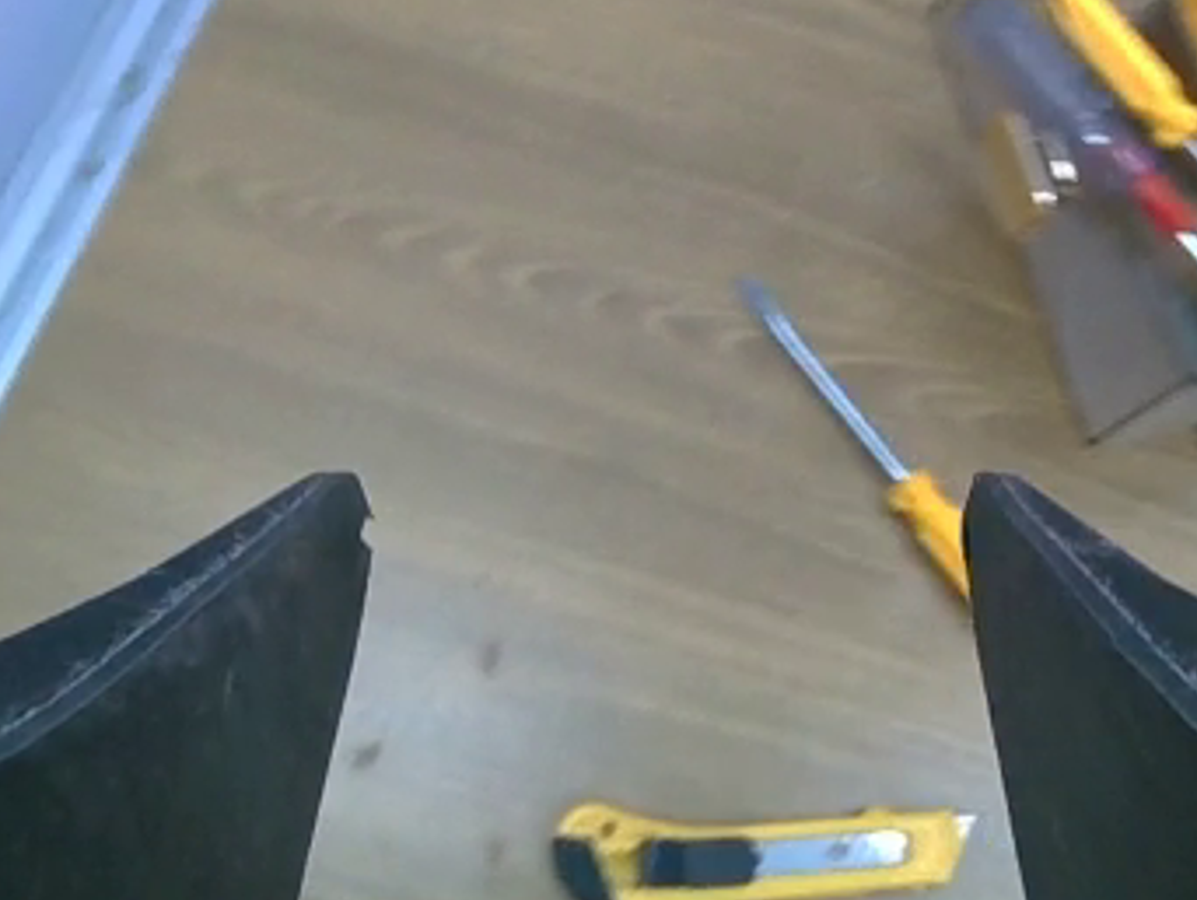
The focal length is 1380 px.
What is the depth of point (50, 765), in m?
0.081
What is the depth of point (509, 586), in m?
0.442
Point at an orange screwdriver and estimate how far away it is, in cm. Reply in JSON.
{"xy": [922, 506], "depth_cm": 46.9}
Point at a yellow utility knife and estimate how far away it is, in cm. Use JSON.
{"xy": [624, 866], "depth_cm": 40.8}
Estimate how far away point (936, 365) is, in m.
0.505
